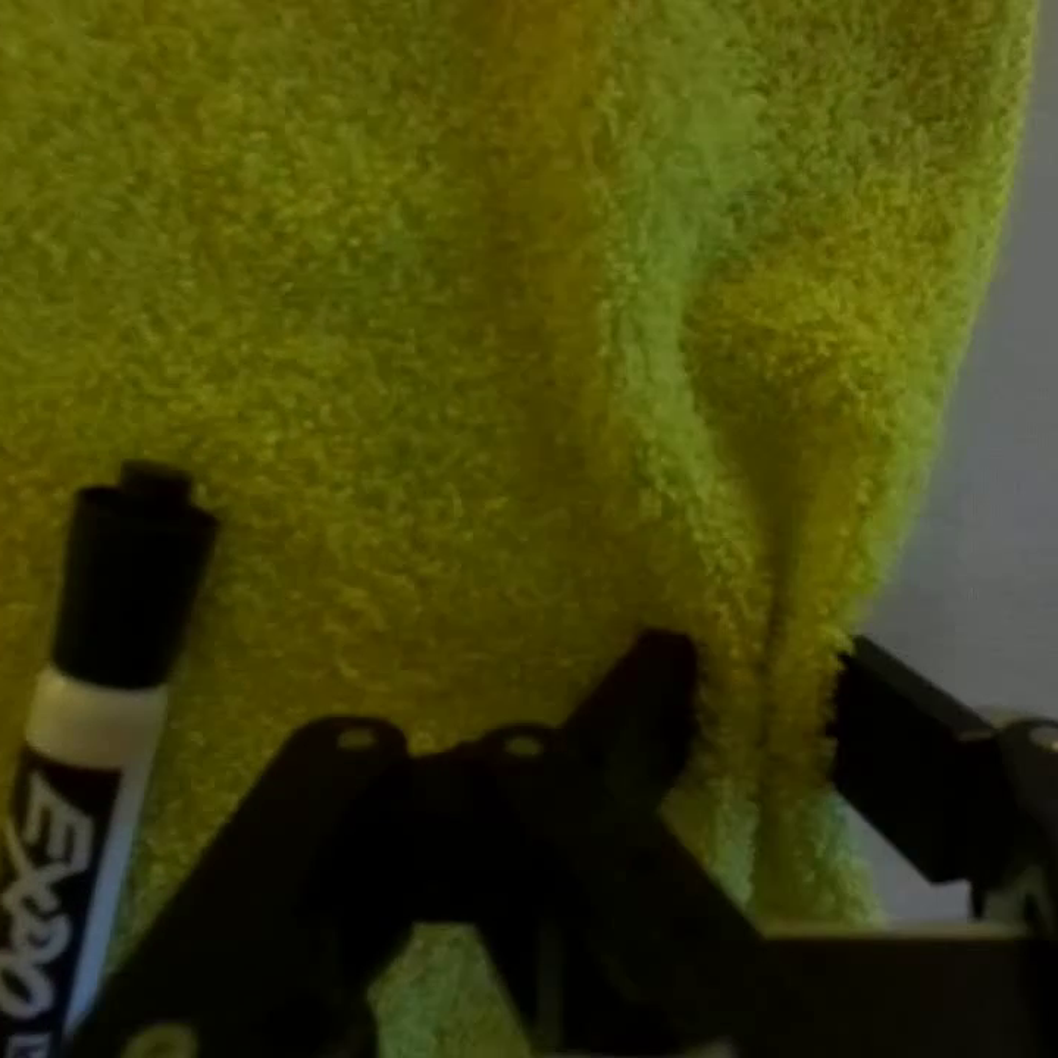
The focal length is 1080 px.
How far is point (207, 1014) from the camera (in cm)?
8.4
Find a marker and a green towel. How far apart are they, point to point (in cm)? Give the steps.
Marker: at (141, 534), depth ≈ 14.0 cm
Green towel: at (507, 274), depth ≈ 14.9 cm
Gap in the image plane ≈ 5.9 cm
Depth gap = 14.9 − 14.0 = 0.9 cm
Straight-line distance = √(gap in the image plane² + depth gap²) = √(5.9² + 0.9²) = 6.0 cm
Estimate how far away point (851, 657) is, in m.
0.149
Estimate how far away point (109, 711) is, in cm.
14.5
